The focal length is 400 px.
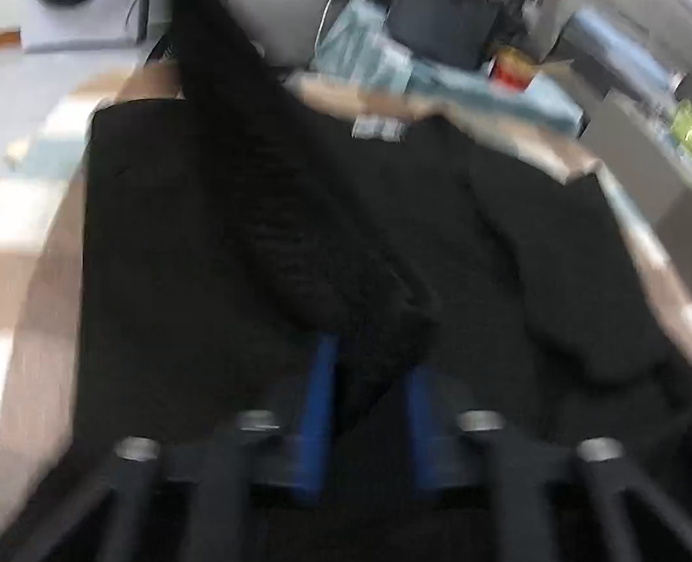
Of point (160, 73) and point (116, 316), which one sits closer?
point (116, 316)

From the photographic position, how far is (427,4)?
80.6 centimetres

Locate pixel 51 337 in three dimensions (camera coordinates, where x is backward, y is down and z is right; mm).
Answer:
(-177, 35, -162)

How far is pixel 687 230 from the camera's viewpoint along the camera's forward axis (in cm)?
59.8

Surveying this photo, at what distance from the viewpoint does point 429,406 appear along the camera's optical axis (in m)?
0.091

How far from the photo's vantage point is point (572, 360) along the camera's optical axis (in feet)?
0.827

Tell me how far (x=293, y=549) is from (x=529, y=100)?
1024 mm

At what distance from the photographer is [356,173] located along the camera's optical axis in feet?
1.050

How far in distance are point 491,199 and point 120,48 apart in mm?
1805

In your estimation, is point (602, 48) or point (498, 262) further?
point (602, 48)

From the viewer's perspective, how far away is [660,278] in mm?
378

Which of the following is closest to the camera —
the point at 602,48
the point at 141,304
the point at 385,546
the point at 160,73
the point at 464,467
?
the point at 464,467

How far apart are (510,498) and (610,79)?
9.814 feet

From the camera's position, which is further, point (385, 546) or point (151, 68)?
point (151, 68)

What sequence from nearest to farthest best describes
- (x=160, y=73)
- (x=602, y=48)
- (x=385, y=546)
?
(x=385, y=546)
(x=160, y=73)
(x=602, y=48)

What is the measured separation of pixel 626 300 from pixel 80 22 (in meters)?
2.167

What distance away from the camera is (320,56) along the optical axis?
4.636ft

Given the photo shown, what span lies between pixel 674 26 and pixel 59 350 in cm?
454.5

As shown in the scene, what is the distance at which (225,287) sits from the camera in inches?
8.61

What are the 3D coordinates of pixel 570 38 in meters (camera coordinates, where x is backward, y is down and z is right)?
(-2.393, -1.886, 1.772)

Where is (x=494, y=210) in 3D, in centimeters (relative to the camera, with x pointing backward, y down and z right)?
(-32.6, -5.9, 12.7)

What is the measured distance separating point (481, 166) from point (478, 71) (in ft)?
2.359

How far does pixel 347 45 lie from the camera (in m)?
1.173
